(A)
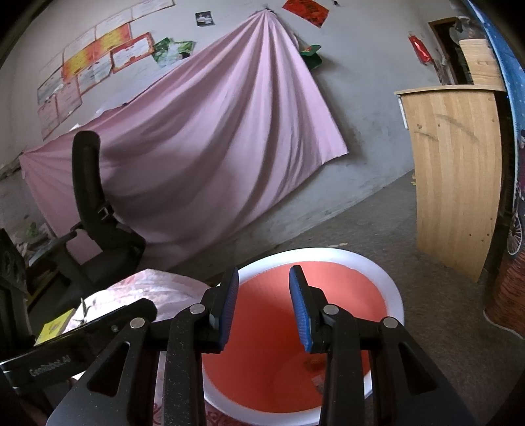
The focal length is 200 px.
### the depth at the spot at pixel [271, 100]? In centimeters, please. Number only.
95.4

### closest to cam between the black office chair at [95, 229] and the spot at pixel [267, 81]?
black office chair at [95, 229]

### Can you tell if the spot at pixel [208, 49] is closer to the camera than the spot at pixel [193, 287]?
No

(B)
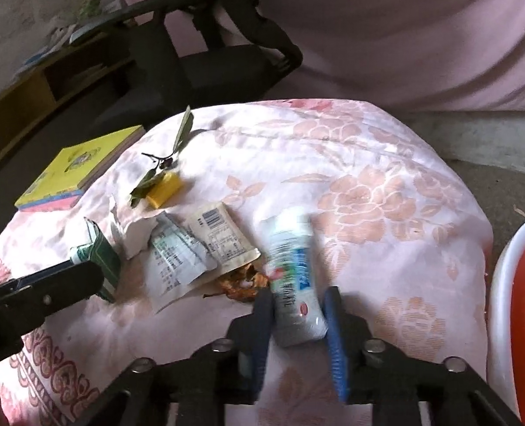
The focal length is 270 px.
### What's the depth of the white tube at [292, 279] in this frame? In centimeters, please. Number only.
12.3

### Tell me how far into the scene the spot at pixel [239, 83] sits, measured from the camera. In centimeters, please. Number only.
47.9

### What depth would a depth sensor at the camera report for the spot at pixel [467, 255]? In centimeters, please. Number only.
12.2

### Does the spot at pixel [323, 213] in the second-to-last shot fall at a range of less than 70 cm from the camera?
No

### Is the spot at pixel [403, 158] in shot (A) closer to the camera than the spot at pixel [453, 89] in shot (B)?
No

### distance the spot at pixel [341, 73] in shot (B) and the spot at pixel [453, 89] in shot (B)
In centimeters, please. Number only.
39.8

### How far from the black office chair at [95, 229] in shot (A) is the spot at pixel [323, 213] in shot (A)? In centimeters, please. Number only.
127.0

